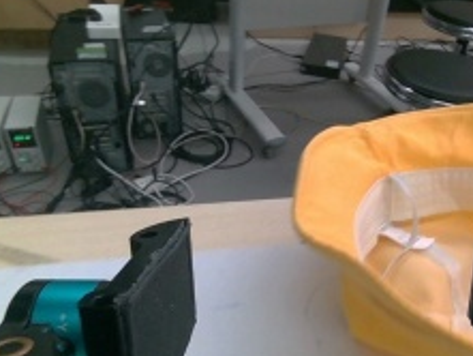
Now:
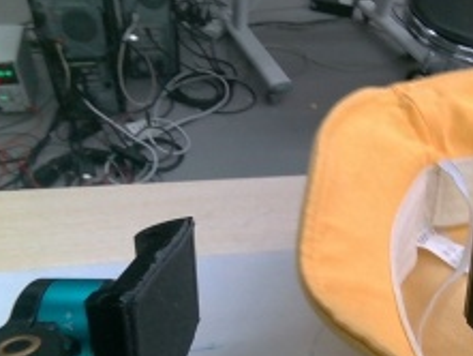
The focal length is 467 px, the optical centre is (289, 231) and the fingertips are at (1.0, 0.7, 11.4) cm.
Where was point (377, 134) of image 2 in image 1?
[345, 154]
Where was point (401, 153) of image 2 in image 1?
[362, 167]
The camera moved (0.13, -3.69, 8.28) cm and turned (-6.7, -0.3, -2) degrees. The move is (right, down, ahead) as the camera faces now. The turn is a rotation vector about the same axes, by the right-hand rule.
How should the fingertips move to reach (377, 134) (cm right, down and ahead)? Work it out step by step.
Same point in image 1: (345, 154)
Lens distortion: small
With the camera's turn undone = (345, 154) rotated by (6.7, 0.3, 2) degrees = (353, 99)
Parallax in y = 99 - 134 = -35 px
Pixels from centre = 99 - 231 = -132 px
Depth = (focal length * move down - pixels from centre * move ahead) / parallax = (467 * (-3.69) - (-132) * 8.28) / (-35) = (-1723.23 - (-1092.96)) / (-35) = -630.27 / (-35) = 18.0 cm
Right of the camera = (x - centre x) * depth / focal length = (377 - 289) * 18.0 / 467 = 3.4 cm
Down from the camera = (y - centre y) * depth / focal length = (134 - 231) * 18.0 / 467 = -3.7 cm
From the fingertips = (right, down, depth) - fingertips = (3.4, -3.7, 18.0) - (1.0, 0.7, 11.4) = (2.4, -4.4, 6.6) cm
Is that point where the fingertips would close? no
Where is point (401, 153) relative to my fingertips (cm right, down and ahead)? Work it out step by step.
Same point in image 1: (362, 167)
Lens distortion: small
With the camera's turn undone = (362, 167) rotated by (6.7, 0.3, 2) degrees = (369, 113)
Parallax in y = 113 - 153 = -40 px
Pixels from centre = 113 - 231 = -118 px
Depth = (focal length * move down - pixels from centre * move ahead) / parallax = (467 * (-3.69) - (-118) * 8.28) / (-40) = (-1723.23 - (-977.04)) / (-40) = -746.19 / (-40) = 18.7 cm
Right of the camera = (x - centre x) * depth / focal length = (401 - 289) * 18.7 / 467 = 4.5 cm
Down from the camera = (y - centre y) * depth / focal length = (153 - 231) * 18.7 / 467 = -3.1 cm
From the fingertips = (right, down, depth) - fingertips = (4.5, -3.1, 18.7) - (1.0, 0.7, 11.4) = (3.5, -3.8, 7.3) cm
Is that point where the fingertips would close? no
